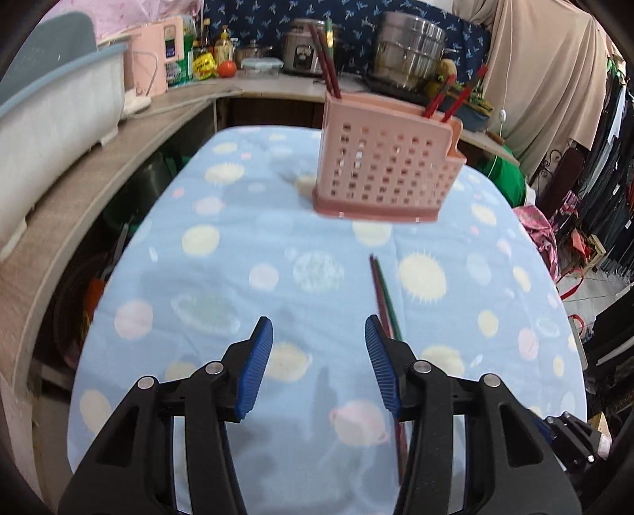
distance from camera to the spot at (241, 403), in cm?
6.6 cm.
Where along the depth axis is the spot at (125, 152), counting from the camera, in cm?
25.4 cm.
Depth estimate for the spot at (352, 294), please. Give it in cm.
23.7 cm.
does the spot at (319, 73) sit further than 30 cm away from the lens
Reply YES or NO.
YES.
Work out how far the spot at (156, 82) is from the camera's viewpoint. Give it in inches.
16.8 in.
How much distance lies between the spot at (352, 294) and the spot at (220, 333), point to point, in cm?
13.1 cm.
